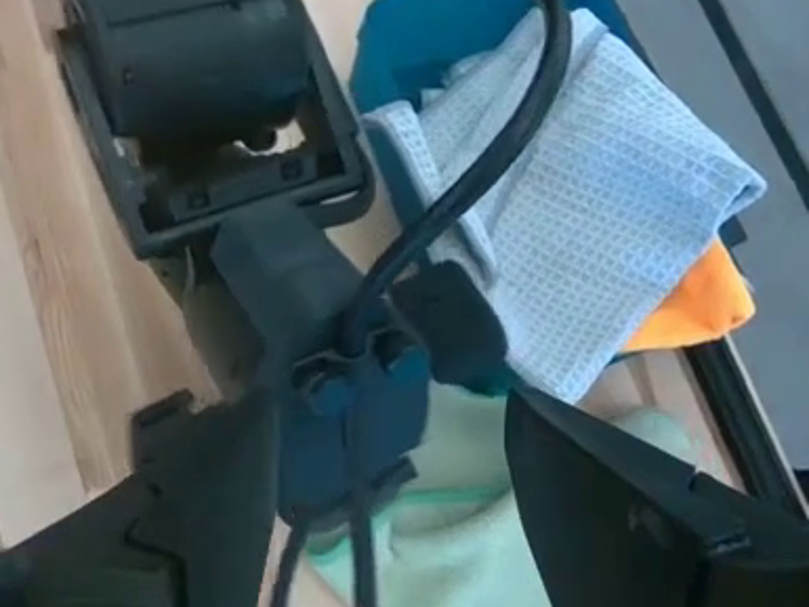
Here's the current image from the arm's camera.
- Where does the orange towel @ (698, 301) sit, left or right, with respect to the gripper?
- Going by the photo, right.
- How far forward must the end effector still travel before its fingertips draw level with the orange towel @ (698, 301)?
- That'd be 263 mm.
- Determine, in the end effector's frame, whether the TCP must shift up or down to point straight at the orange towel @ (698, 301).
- Move the gripper down.
